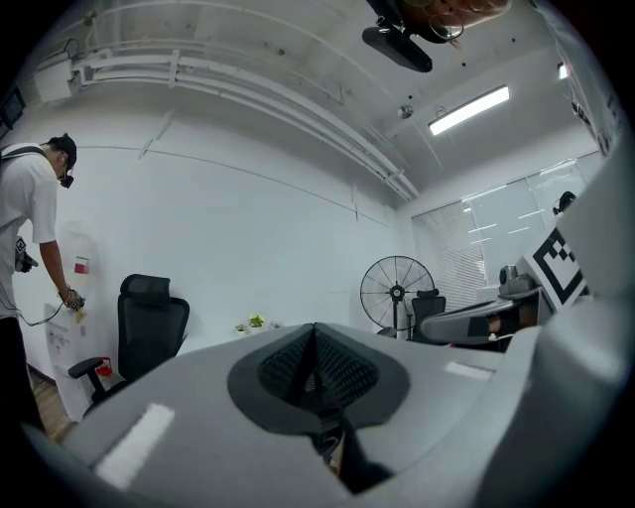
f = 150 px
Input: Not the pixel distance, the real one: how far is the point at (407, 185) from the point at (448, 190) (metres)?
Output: 0.87
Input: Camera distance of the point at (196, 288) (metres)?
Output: 0.86
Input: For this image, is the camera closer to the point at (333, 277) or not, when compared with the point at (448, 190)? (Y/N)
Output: Y.
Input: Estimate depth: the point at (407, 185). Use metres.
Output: 2.24
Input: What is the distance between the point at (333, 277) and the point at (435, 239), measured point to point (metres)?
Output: 2.13
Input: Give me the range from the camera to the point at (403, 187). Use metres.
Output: 2.35
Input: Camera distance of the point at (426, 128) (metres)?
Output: 1.86
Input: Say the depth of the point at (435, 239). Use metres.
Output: 2.28
